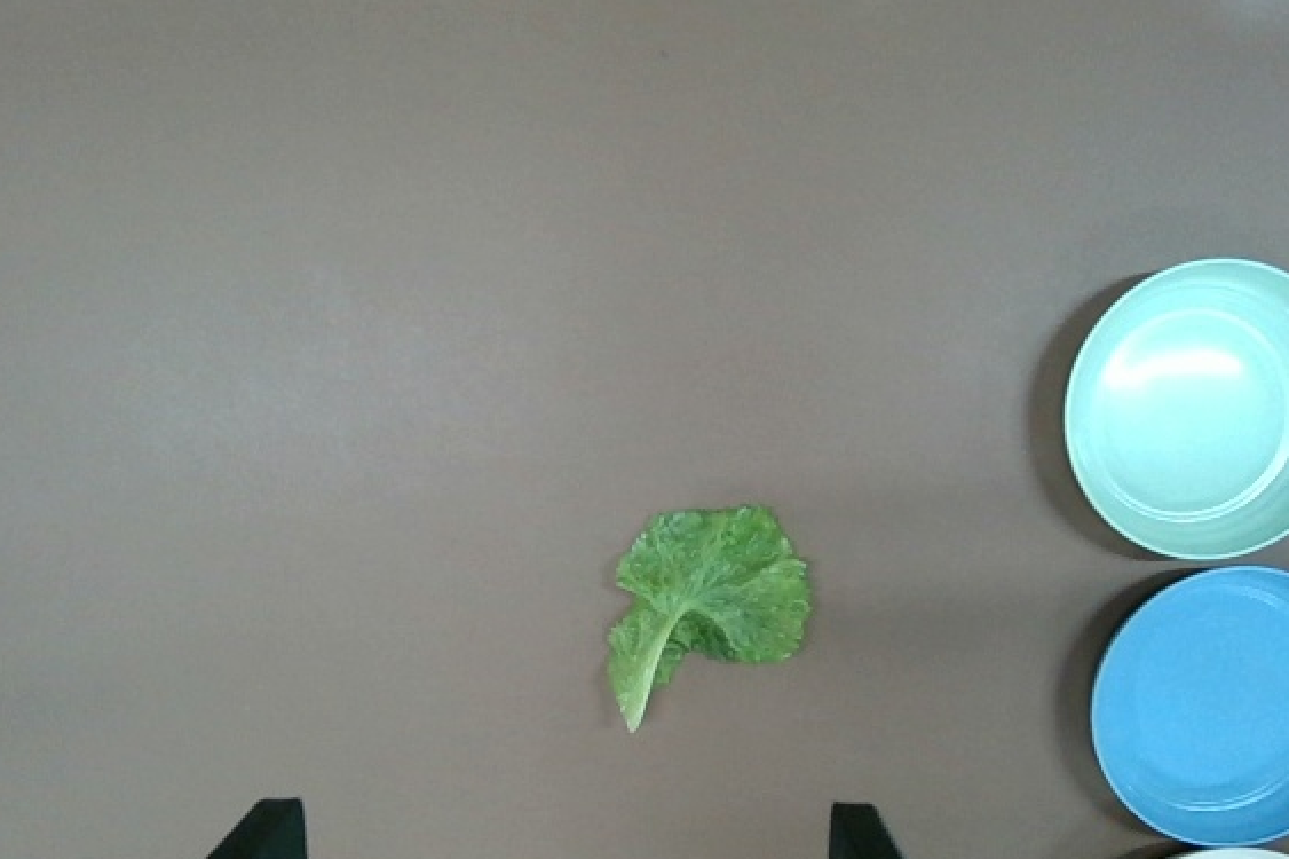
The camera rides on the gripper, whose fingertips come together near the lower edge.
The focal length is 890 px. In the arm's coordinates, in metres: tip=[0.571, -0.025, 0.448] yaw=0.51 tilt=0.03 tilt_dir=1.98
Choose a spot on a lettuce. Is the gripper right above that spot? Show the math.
Lettuce: pixel (715, 578)
Going straight down, the gripper lands at: (608, 569)
Error right in the image ≈ 0.073 m
Error up in the image ≈ -0.005 m
Image right, in the arm's axes = (cos(yaw), sin(yaw)) = (cos(0.51), sin(0.51)) = (0.873, 0.488)
Image up, in the arm's axes = (-sin(yaw), cos(yaw)) = (-0.488, 0.873)
Move = error right · image right + error up · image up = 0.073 · (0.873, 0.488) + (-0.005) · (-0.488, 0.873) = (0.066, 0.031) m
Goal = tip + move = (0.571, -0.025) + (0.066, 0.031) = (0.637, 0.006) m
Distance to move = √(0.066² + 0.031²) = 0.073 m
Lined up (within 0.02 m)? 0.073 ≥ 0.02, so no
